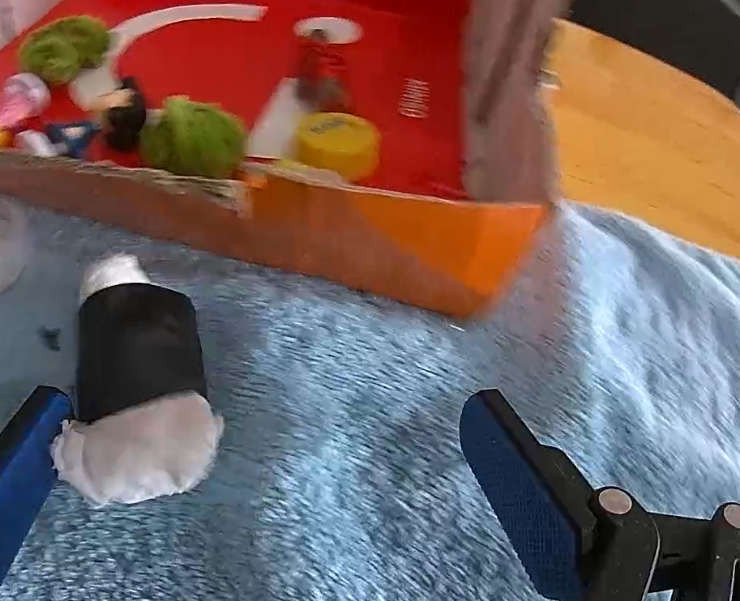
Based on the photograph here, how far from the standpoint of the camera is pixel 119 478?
0.308 ft

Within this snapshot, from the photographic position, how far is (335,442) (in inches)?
5.15

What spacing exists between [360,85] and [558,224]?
0.396 ft

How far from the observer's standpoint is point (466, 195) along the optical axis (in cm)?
20.6

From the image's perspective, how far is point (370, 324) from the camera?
0.153 metres

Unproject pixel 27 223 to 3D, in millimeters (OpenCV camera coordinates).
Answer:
(-119, -27, 143)

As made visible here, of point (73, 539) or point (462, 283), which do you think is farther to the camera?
point (462, 283)

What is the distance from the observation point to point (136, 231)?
0.493ft

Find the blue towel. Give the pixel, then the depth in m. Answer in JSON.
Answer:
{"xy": [431, 548], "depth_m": 0.120}

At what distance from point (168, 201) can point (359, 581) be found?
0.116 m

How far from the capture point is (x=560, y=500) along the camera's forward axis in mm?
78

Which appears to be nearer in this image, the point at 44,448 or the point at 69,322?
the point at 44,448

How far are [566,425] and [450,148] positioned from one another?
13.5cm

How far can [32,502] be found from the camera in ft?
0.248

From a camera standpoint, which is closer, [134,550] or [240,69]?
[134,550]

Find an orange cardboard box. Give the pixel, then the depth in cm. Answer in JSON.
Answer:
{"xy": [350, 240], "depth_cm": 13.7}

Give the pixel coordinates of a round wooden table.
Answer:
[658, 143]

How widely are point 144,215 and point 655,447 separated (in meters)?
0.191

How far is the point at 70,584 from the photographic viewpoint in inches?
3.59

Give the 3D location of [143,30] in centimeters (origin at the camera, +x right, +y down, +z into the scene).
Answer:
(-11.9, -15.1, 22.5)
